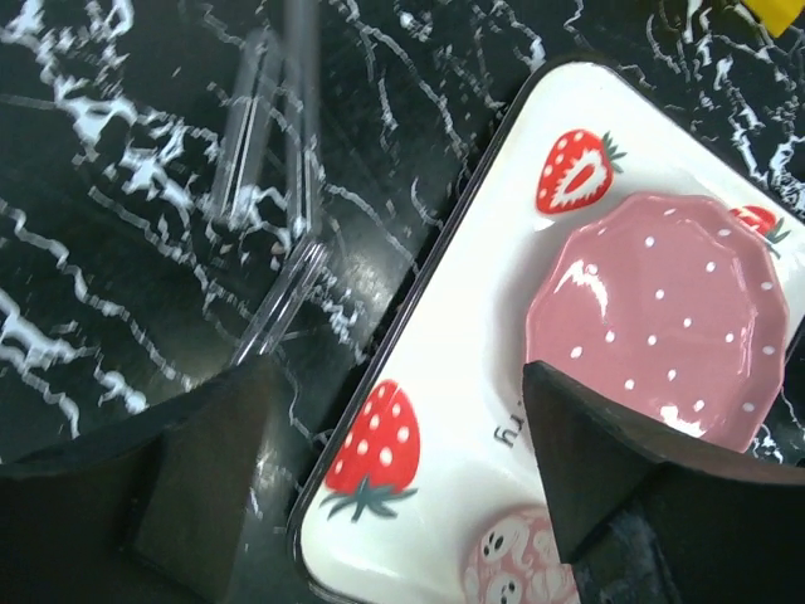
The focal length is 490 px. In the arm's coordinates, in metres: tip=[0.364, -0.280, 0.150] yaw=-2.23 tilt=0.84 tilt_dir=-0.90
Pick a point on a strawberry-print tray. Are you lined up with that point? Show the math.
Strawberry-print tray: at (429, 456)
Spot straight below the gripper: (337, 327)
Gap right in the image ≈ 0.056 m
Gap up in the image ≈ -0.078 m
Image right, in the arm's axes = (cos(yaw), sin(yaw)) = (cos(-2.23), sin(-2.23)) = (-0.612, -0.790)
Image up, in the arm's axes = (-sin(yaw), cos(yaw)) = (0.790, -0.612)
Move = gap right * image right + gap up * image up = 0.056 * (-0.612, -0.790) + (-0.078) * (0.790, -0.612) = (-0.096, 0.003) m
Goal = tip + move = (0.364, -0.280) + (-0.096, 0.003) = (0.268, -0.277) m
Length of the move = sqrt((-0.096)^2 + 0.003^2) = 0.096 m
Lined up (within 0.02 m)? 0.096 >= 0.02, so no
